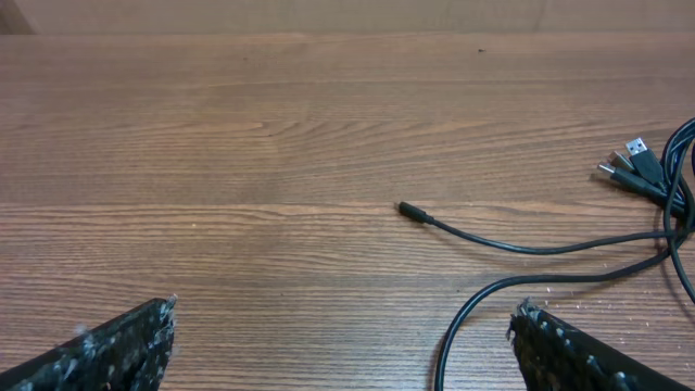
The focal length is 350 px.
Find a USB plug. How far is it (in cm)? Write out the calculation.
Position in the image: (643, 158)
Edge pixels: (630, 141), (662, 187)
Span in pixels = sqrt((662 - 630)**2 + (187 - 141)**2) = 56 px
Real span ~ 4.7 cm
Distance = focal length * real span / span in pixels = 350 * 4.7 / 56 = 29.4 cm
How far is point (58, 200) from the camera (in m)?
0.311
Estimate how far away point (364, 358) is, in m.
0.216
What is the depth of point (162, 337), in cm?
8.8
